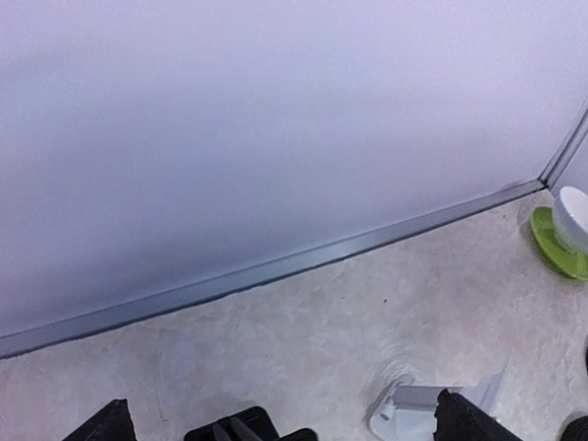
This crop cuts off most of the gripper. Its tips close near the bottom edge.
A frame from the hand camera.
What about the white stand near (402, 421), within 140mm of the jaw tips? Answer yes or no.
No
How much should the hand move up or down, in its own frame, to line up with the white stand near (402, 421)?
Down by 165mm
